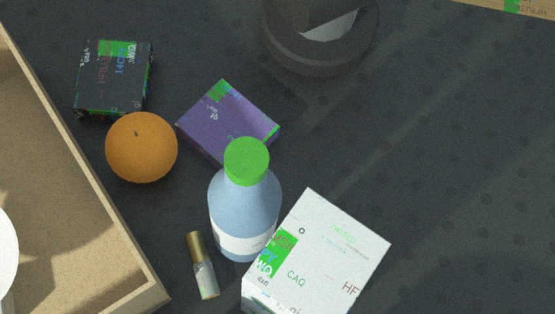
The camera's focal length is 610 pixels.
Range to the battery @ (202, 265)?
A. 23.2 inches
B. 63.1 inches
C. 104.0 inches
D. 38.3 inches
A

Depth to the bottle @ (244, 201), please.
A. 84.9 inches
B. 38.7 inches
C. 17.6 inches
C

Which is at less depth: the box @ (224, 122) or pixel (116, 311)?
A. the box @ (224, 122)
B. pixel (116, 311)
B

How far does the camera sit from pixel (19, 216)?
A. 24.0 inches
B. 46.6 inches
A

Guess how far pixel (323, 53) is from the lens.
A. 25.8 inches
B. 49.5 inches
A

